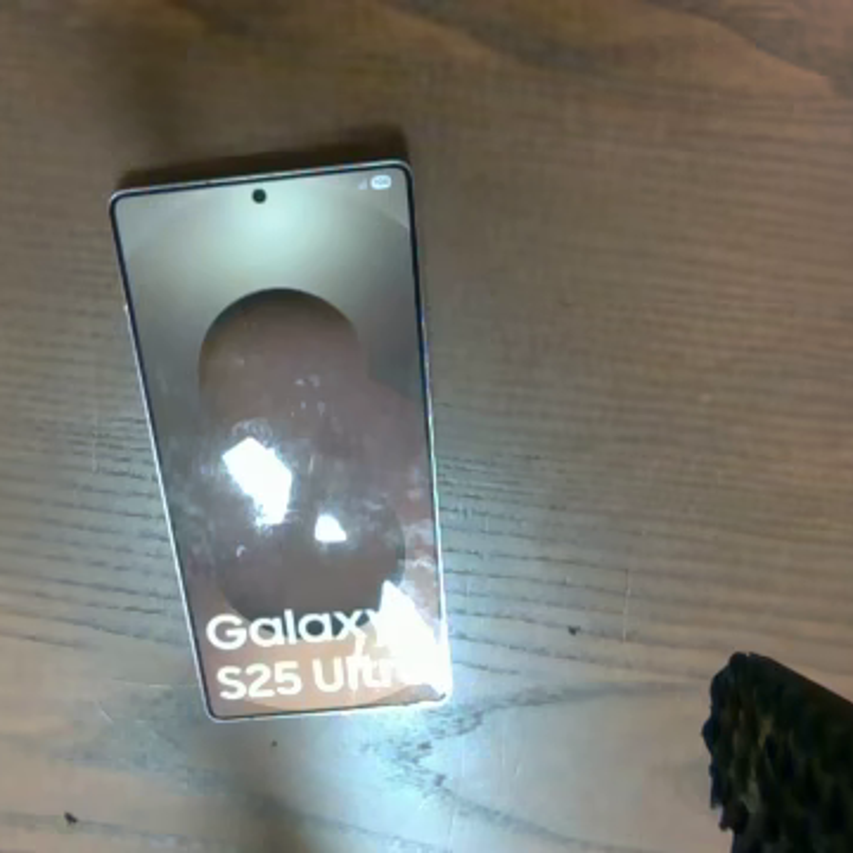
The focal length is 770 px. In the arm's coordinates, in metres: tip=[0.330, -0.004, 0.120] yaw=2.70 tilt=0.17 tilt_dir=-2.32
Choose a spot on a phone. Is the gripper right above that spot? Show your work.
Phone: at (268, 259)
Spot straight below the gripper: (318, 422)
Error right in the picture ≈ -0.013 m
Error up in the picture ≈ 0.045 m
Picture right, in the arm's axes = (cos(yaw), sin(yaw)) = (cos(2.70), sin(2.70)) = (-0.904, 0.427)
Picture up, in the arm's axes = (-sin(yaw), cos(yaw)) = (-0.427, -0.904)
Move = error right × picture right + error up × picture up = -0.013 × (-0.904, 0.427) + 0.045 × (-0.427, -0.904) = (-0.007, -0.046) m
New position = tip + move = (0.330, -0.004) + (-0.007, -0.046) = (0.323, -0.050) m
Length of the move = √((-0.007)² + (-0.046)²) = 0.047 m
Lined up (within 0.02 m)? 0.047 ≥ 0.02, so no
